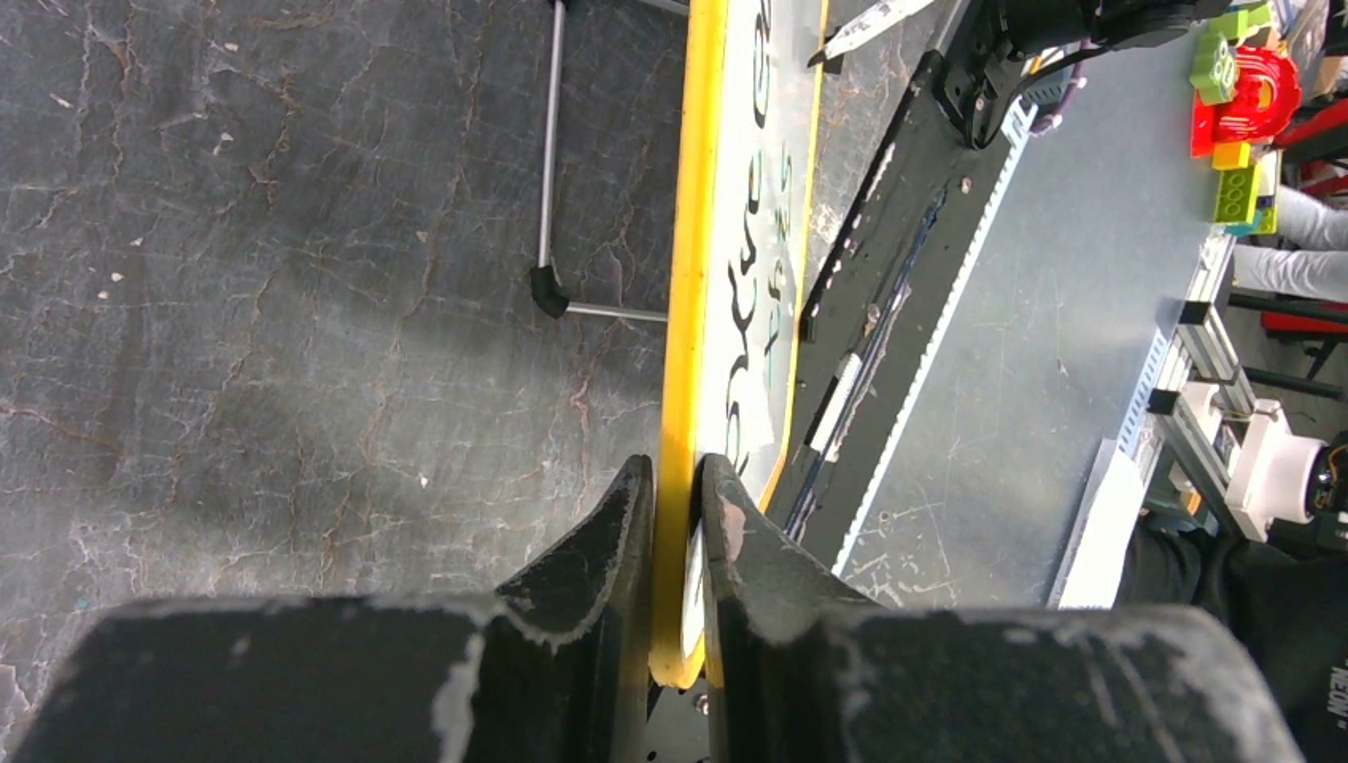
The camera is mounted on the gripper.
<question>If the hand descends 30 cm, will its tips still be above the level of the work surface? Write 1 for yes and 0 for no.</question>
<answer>0</answer>
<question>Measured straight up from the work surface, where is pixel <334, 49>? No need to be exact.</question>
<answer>0 cm</answer>
